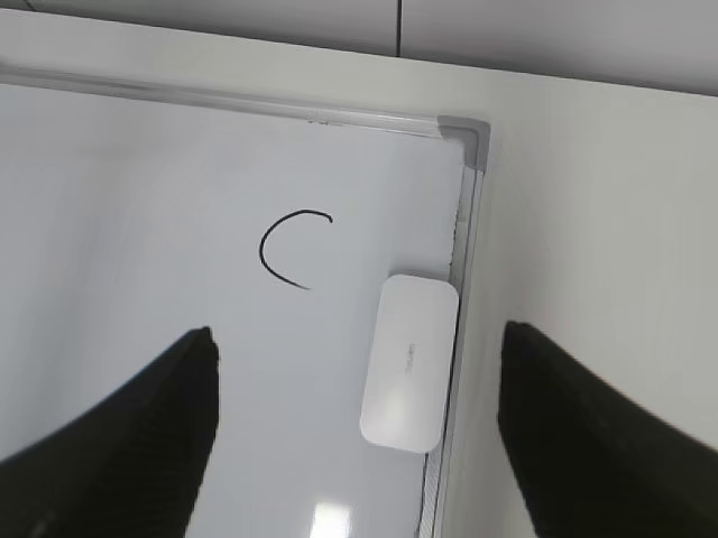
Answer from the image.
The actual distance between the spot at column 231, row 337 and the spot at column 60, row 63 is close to 331 mm.
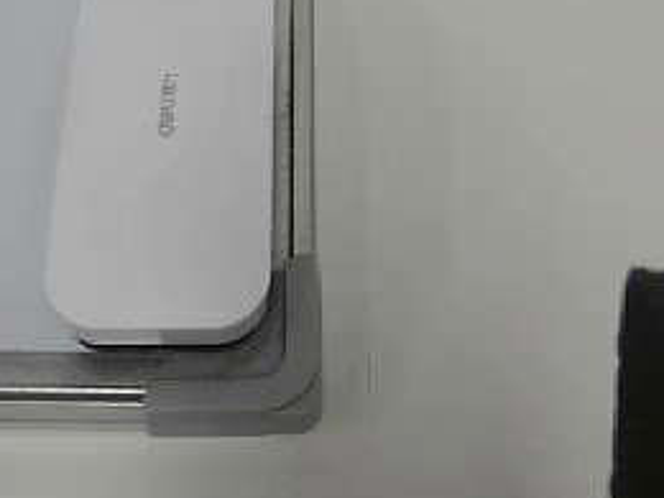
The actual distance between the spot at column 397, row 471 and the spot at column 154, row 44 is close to 147 mm.
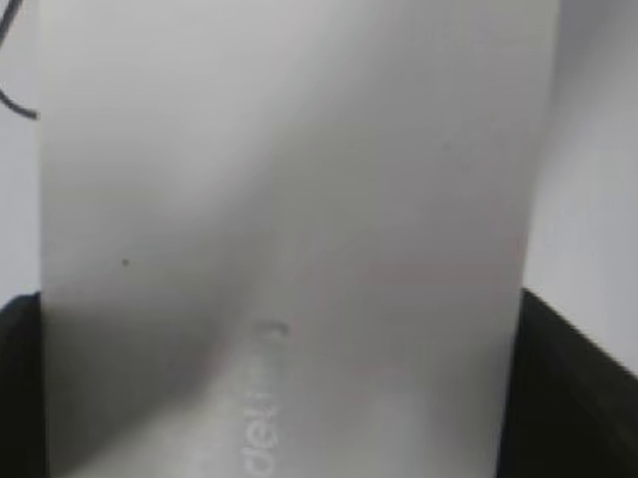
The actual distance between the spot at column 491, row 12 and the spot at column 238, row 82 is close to 29 mm.
